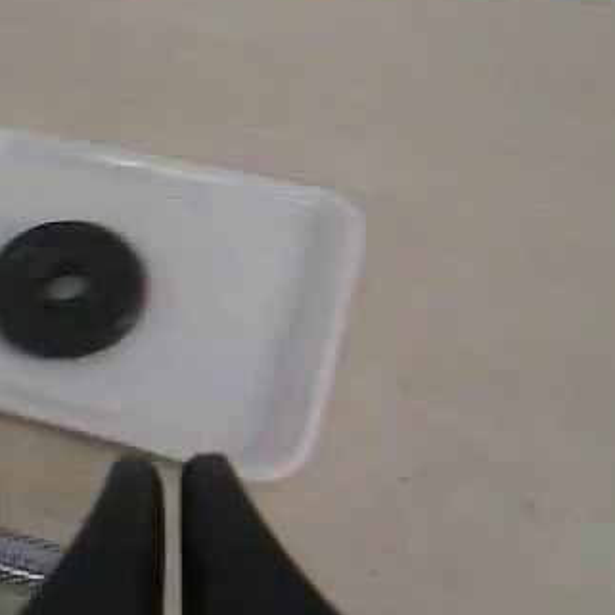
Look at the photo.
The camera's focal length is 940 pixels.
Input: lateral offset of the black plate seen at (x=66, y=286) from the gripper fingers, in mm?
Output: left by 61
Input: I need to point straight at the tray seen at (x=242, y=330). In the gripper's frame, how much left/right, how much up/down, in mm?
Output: right by 38 and down by 137
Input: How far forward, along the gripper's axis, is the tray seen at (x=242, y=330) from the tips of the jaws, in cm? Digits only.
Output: 37.0
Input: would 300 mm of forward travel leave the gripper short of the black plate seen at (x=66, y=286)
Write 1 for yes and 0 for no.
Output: 1
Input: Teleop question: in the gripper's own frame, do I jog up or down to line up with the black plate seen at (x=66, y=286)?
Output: down
